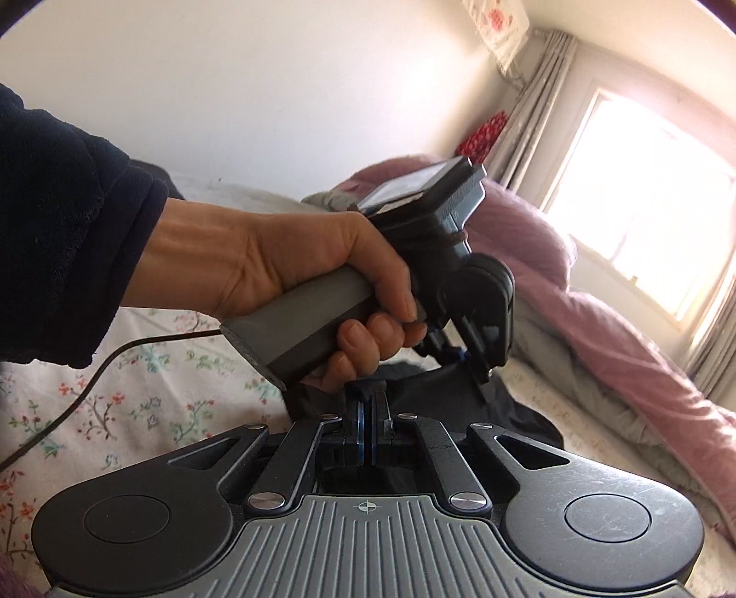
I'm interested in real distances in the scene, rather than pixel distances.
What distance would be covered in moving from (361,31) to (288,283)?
1.625 m

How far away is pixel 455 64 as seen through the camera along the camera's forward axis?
5.318 ft

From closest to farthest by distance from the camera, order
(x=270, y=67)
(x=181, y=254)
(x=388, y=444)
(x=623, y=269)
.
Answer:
1. (x=388, y=444)
2. (x=181, y=254)
3. (x=270, y=67)
4. (x=623, y=269)

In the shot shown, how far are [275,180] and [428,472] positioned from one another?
1613 mm

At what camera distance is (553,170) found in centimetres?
210.3

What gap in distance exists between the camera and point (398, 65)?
4.627 ft

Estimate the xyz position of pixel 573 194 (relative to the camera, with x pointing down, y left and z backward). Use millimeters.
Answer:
(-918, -1510, -2108)

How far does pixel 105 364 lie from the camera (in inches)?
7.83

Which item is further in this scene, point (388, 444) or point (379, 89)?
point (379, 89)

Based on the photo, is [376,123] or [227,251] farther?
[376,123]

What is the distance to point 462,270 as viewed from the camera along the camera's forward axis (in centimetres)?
18.1

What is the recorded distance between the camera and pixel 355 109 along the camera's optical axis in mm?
1466

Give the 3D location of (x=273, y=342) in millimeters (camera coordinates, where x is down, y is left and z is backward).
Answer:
(11, 41, -141)

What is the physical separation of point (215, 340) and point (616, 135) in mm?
2888

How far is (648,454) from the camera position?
51.0cm

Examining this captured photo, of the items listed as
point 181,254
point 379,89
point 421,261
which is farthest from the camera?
point 379,89

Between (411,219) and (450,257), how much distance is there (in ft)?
0.101

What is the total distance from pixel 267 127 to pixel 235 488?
1.509 metres

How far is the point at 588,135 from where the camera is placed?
1952 mm

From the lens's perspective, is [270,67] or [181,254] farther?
[270,67]

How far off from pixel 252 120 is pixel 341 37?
1.822ft

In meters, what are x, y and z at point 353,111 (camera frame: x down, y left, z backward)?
(-1.018, 0.085, -1.470)

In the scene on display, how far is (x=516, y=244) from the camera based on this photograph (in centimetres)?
73.3
